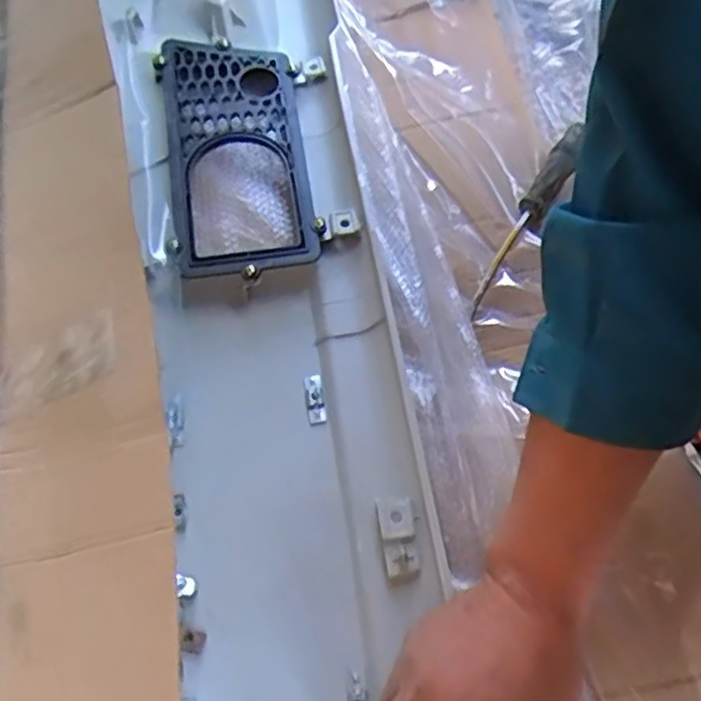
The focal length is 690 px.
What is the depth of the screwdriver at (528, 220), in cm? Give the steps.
Edge pixels: (584, 127), (471, 313)
Real size across the view ~ 19.2 cm
Size in pixels = sqrt((584 - 471)**2 + (313 - 127)**2) = 218 px
Distance = focal length * real size / size in pixels = 690 * 19.2 / 218 = 60.8 cm
